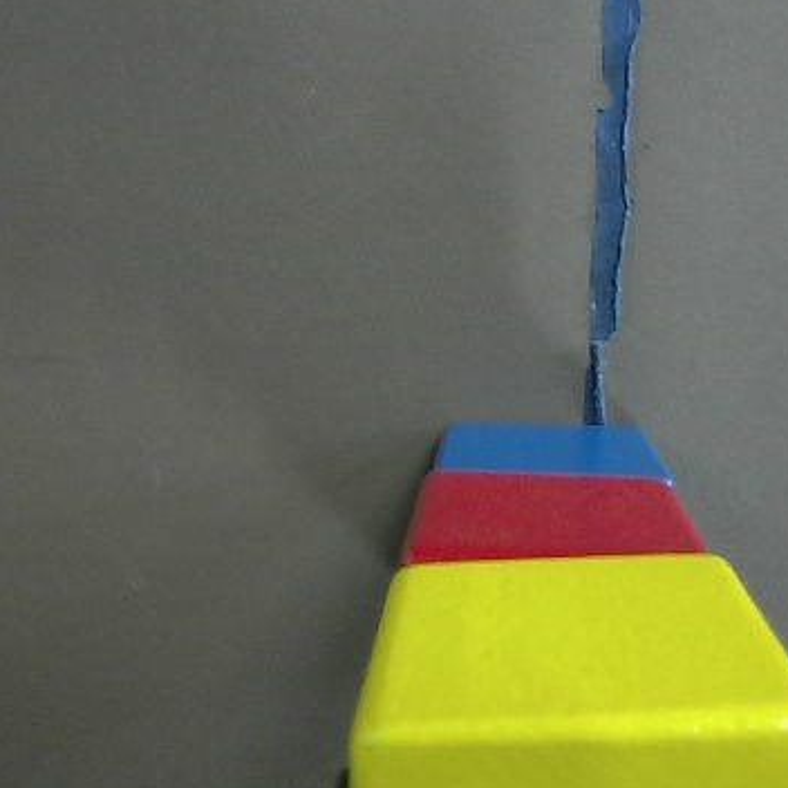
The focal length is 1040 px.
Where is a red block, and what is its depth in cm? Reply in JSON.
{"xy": [475, 516], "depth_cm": 18.8}
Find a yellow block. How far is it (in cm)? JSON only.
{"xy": [533, 674], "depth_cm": 13.1}
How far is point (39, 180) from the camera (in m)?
0.25
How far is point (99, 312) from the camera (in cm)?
25.7
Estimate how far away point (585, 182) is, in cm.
25.5
